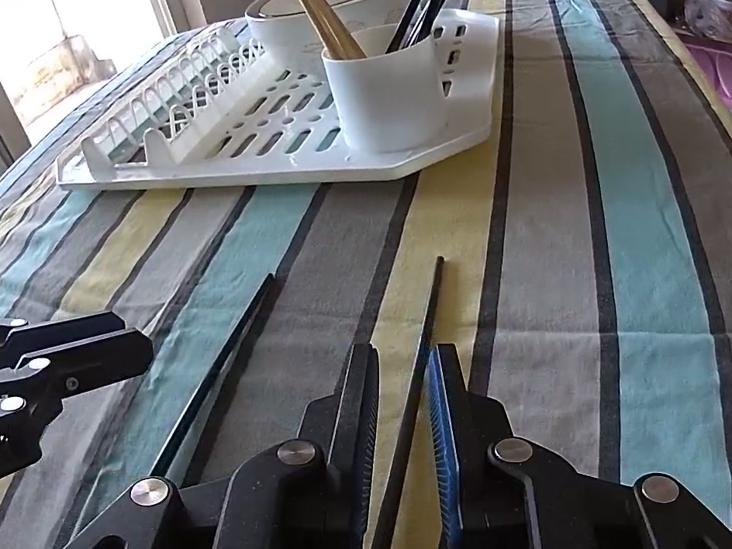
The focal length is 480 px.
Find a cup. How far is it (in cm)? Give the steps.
Position in the image: (387, 95)
Opposite edges: (334, 99), (440, 78)
Size in the image = √((440 - 334)² + (99 - 78)²) = 108 px
Real size ≈ 6.3 cm
Distance from the camera = focal length · real size / size in the image = 480 · 6.3 / 108 = 28.0 cm
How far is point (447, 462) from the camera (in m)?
0.077
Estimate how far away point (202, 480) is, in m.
0.160
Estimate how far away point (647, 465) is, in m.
0.139
